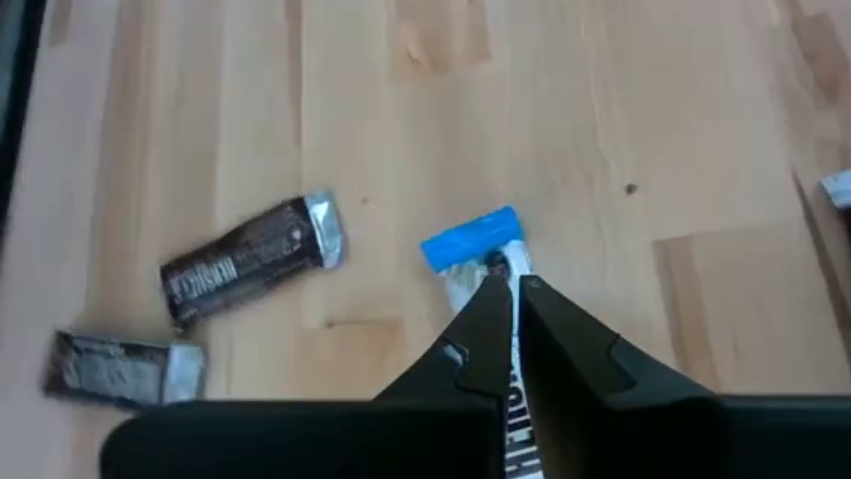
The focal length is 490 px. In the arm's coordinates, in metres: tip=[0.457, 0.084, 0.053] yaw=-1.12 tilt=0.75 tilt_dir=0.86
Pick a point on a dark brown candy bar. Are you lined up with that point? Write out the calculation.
Dark brown candy bar: pixel (287, 243)
Going straight down, the gripper lands at: (567, 326)
Offset right in the image ≈ -0.102 m
Offset up in the image ≈ 0.034 m
Image right, in the arm's axes = (cos(yaw), sin(yaw)) = (cos(-1.12), sin(-1.12)) = (0.436, -0.900)
Image up, in the arm's axes = (-sin(yaw), cos(yaw)) = (0.900, 0.436)
Move = offset right · image right + offset up · image up = -0.102 · (0.436, -0.900) + 0.034 · (0.900, 0.436) = (-0.014, 0.107) m
New position = tip + move = (0.457, 0.084) + (-0.014, 0.107) = (0.443, 0.191) m
Length of the move = √((-0.014)² + 0.107²) = 0.108 m
Lined up (within 0.02 m)? 0.108 ≥ 0.02, so no
